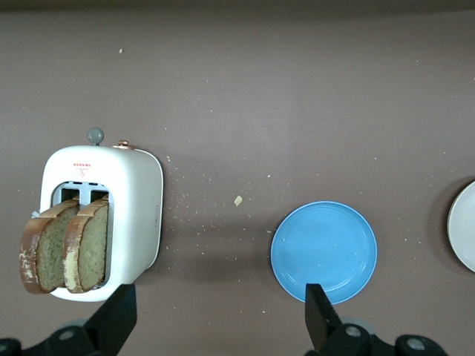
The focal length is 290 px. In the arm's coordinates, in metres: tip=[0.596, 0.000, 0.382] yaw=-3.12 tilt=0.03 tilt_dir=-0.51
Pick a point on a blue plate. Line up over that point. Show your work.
Blue plate: pixel (323, 244)
Spot straight below the gripper: (240, 199)
Error right in the picture ≈ 0.158 m
Error up in the picture ≈ -0.089 m
Picture right, in the arm's axes = (cos(yaw), sin(yaw)) = (cos(-3.12), sin(-3.12)) = (-1.000, -0.022)
Picture up, in the arm's axes = (-sin(yaw), cos(yaw)) = (0.022, -1.000)
Move = error right × picture right + error up × picture up = 0.158 × (-1.000, -0.022) + (-0.089) × (0.022, -1.000) = (-0.160, 0.086) m
Goal = tip + move = (0.596, 0.000) + (-0.160, 0.086) = (0.436, 0.086) m
Distance to move = √((-0.160)² + 0.086²) = 0.182 m
Lined up already (within 0.02 m)? 0.182 ≥ 0.02, so no
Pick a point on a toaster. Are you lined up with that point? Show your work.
Toaster: pixel (121, 170)
Spot straight below the gripper: (240, 199)
Error right in the picture ≈ -0.158 m
Error up in the picture ≈ 0.062 m
Picture right, in the arm's axes = (cos(yaw), sin(yaw)) = (cos(-3.12), sin(-3.12)) = (-1.000, -0.022)
Picture up, in the arm's axes = (-sin(yaw), cos(yaw)) = (0.022, -1.000)
Move = error right × picture right + error up × picture up = -0.158 × (-1.000, -0.022) + 0.062 × (0.022, -1.000) = (0.159, -0.059) m
Goal = tip + move = (0.596, 0.000) + (0.159, -0.059) = (0.755, -0.059) m
Distance to move = √(0.159² + (-0.059)²) = 0.170 m
Lined up (within 0.02 m)? 0.170 ≥ 0.02, so no
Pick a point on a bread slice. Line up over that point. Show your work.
Bread slice: pixel (43, 233)
Spot straight below the gripper: (240, 199)
Error right in the picture ≈ -0.225 m
Error up in the picture ≈ -0.006 m
Picture right, in the arm's axes = (cos(yaw), sin(yaw)) = (cos(-3.12), sin(-3.12)) = (-1.000, -0.022)
Picture up, in the arm's axes = (-sin(yaw), cos(yaw)) = (0.022, -1.000)
Move = error right × picture right + error up × picture up = -0.225 × (-1.000, -0.022) + (-0.006) × (0.022, -1.000) = (0.225, 0.011) m
Goal = tip + move = (0.596, 0.000) + (0.225, 0.011) = (0.821, 0.011) m
Distance to move = √(0.225² + 0.011²) = 0.225 m
Lined up already (within 0.02 m)? 0.225 ≥ 0.02, so no
